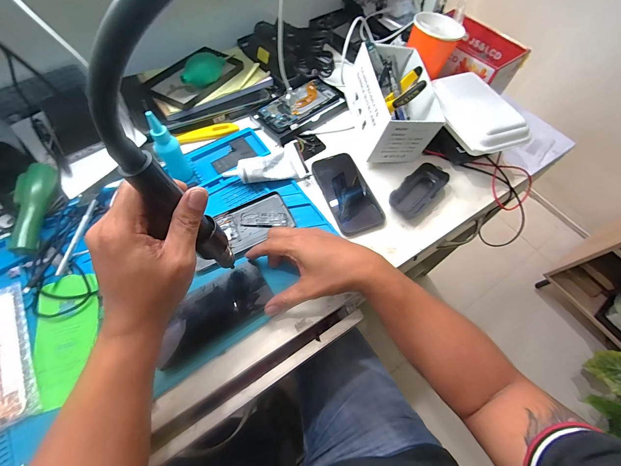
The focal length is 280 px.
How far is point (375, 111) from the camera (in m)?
0.439
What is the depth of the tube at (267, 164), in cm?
45.9
